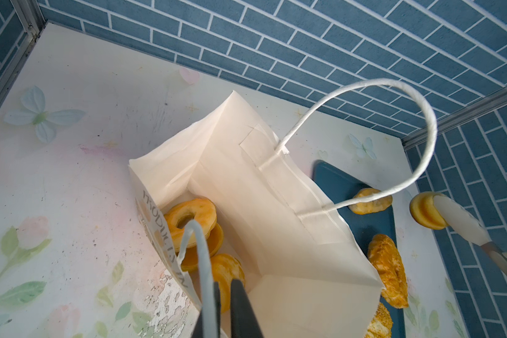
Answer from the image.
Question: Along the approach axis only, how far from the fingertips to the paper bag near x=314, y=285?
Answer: 9 cm from the fingertips.

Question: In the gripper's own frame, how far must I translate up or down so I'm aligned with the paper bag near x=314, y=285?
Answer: Move 12 cm down.

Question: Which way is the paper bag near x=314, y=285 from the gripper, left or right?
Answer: It's right for the paper bag near x=314, y=285.

